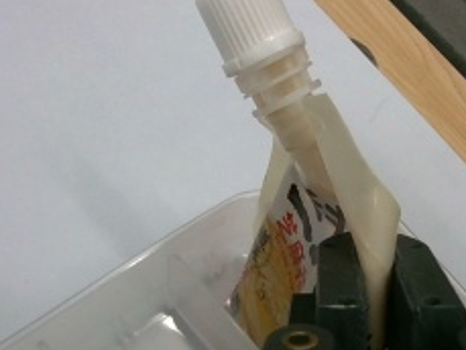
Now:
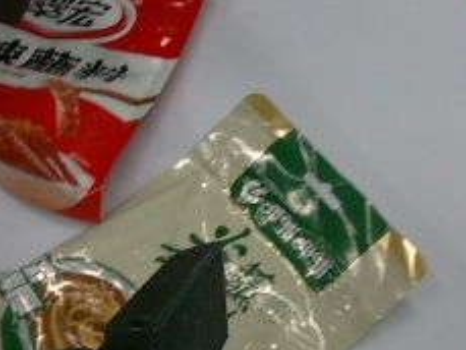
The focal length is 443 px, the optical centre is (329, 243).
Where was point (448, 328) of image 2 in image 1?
out of view
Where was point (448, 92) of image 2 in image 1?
out of view
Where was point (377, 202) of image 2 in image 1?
out of view
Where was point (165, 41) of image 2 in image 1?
out of view
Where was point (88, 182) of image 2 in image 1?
out of view
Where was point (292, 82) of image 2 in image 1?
out of view
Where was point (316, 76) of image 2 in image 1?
out of view
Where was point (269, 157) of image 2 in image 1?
out of view
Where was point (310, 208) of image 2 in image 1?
out of view
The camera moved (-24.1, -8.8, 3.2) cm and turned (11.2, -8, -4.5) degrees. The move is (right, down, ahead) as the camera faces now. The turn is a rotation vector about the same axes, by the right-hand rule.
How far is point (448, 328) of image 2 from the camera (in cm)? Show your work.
Match in image 1: out of view, so can't triangulate
Depth: about 21.9 cm
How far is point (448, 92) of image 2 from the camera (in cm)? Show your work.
Match in image 1: out of view, so can't triangulate
Depth: about 32.2 cm
